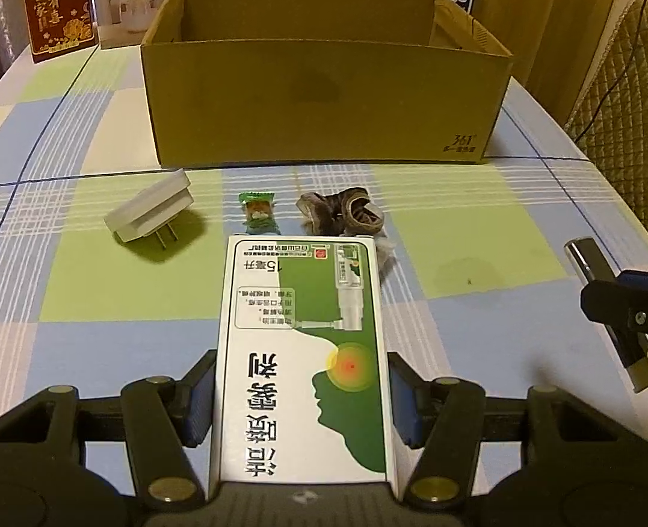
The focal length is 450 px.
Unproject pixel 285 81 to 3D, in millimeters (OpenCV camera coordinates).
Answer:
(-32, -155, 358)

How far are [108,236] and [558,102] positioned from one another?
113.3 cm

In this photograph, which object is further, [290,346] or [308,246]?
[308,246]

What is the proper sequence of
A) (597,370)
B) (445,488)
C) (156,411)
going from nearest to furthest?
(445,488) → (156,411) → (597,370)

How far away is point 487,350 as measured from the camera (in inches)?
12.35

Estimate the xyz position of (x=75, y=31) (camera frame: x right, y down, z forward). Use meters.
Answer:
(-0.383, -0.360, 0.550)

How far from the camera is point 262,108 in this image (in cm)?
37.7

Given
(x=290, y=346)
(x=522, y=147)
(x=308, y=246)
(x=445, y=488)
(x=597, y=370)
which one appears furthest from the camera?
(x=522, y=147)

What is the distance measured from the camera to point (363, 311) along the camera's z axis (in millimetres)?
150

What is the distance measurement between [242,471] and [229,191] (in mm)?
319

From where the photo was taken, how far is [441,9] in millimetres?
492

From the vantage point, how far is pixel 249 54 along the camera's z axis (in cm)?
33.4

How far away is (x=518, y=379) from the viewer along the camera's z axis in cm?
29.9

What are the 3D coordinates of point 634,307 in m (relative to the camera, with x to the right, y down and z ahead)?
(0.132, 0.020, 0.157)

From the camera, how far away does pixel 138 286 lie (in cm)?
32.1

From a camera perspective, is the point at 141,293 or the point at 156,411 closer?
the point at 156,411

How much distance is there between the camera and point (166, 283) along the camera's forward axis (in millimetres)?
326

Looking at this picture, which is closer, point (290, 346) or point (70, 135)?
point (290, 346)

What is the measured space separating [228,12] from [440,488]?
0.56 meters

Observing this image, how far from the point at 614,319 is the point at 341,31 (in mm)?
498

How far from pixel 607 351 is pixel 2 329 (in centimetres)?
48.6

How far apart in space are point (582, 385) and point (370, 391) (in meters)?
0.25

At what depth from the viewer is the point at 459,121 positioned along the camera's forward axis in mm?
418
